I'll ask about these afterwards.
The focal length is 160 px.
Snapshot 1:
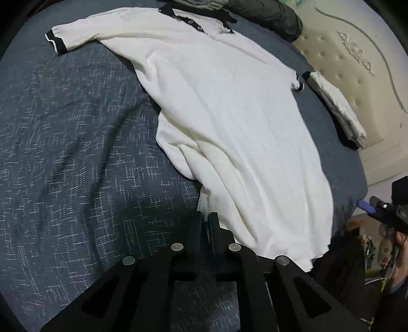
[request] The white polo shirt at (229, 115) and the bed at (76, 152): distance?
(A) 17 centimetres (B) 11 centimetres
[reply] (A) 17 centimetres
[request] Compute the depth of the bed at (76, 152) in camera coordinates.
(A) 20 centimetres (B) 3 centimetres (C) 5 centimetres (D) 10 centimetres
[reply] (D) 10 centimetres
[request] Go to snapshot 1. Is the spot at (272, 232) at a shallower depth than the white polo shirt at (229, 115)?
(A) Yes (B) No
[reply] (A) Yes
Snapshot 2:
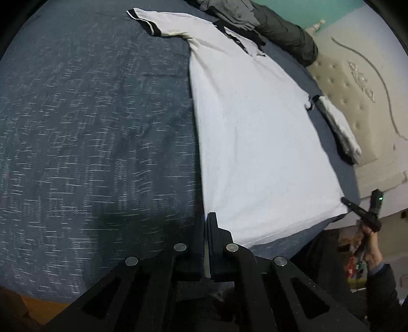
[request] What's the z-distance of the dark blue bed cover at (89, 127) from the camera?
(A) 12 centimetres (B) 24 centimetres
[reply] (A) 12 centimetres
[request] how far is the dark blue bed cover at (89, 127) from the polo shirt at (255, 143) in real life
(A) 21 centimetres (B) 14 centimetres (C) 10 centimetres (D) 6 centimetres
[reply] (A) 21 centimetres
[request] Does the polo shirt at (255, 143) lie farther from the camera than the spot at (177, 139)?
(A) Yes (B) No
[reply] (A) Yes
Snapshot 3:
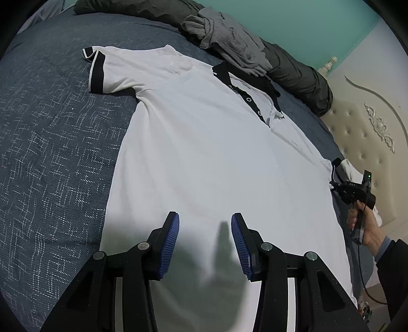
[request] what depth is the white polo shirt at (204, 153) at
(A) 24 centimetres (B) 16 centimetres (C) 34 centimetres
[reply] (B) 16 centimetres
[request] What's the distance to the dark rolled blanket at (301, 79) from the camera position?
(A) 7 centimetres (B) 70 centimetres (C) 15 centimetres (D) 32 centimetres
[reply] (B) 70 centimetres
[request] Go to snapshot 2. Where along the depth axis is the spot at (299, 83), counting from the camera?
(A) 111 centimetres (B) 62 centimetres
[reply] (B) 62 centimetres
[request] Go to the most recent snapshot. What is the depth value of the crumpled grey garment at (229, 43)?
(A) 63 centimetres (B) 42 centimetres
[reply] (B) 42 centimetres
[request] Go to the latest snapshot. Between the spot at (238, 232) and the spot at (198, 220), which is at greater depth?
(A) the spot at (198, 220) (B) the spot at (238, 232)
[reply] (A) the spot at (198, 220)
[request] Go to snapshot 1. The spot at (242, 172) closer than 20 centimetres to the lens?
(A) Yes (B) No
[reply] (A) Yes
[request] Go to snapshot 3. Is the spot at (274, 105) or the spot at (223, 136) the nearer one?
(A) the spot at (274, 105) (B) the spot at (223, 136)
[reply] (B) the spot at (223, 136)
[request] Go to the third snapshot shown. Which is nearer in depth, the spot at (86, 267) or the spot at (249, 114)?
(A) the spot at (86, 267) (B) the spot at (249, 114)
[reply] (A) the spot at (86, 267)
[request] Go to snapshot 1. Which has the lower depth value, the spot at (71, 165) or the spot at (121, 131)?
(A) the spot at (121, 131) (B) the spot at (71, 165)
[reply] (B) the spot at (71, 165)
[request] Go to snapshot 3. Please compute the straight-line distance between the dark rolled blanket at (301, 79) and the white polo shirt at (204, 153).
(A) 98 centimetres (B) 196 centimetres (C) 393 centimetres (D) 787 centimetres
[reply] (A) 98 centimetres
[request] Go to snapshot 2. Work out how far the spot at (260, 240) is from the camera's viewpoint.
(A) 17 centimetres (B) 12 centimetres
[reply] (A) 17 centimetres
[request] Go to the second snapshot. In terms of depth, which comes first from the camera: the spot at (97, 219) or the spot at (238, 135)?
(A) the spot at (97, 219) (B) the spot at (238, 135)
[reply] (A) the spot at (97, 219)
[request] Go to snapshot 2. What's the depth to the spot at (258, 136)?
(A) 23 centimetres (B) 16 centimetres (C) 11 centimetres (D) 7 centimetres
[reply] (A) 23 centimetres
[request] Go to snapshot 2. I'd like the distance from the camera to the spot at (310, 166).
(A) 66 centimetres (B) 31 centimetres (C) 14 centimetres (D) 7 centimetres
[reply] (B) 31 centimetres
